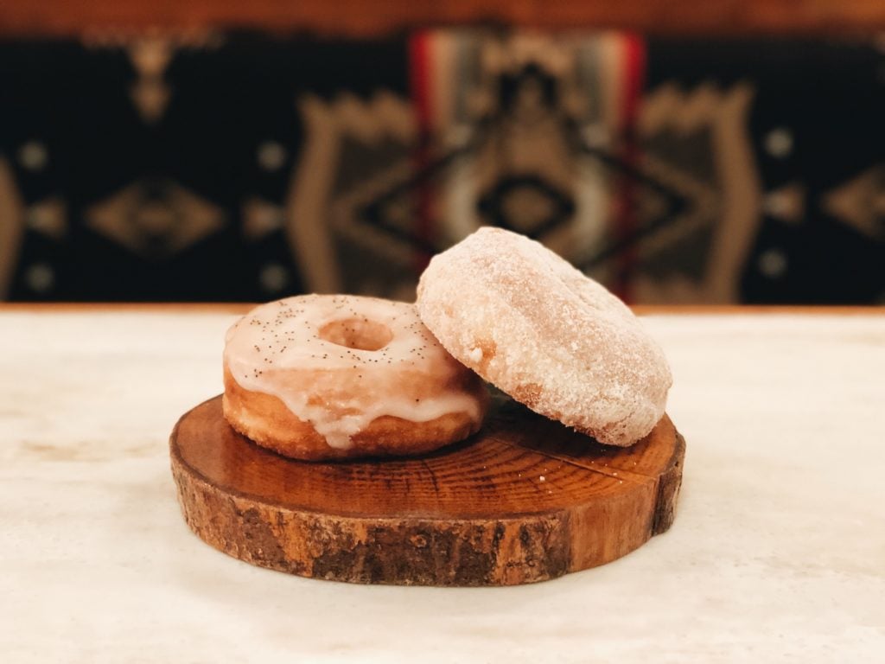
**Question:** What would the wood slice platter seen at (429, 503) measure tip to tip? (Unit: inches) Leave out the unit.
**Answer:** 6.5

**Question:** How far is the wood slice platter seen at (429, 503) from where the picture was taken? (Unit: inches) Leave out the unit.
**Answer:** 18.5

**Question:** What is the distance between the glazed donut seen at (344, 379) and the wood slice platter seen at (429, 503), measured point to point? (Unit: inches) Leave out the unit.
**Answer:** 2.3

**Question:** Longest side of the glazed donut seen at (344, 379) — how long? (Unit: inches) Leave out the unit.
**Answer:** 3.8

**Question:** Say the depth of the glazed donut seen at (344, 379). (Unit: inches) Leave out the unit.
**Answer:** 19.7

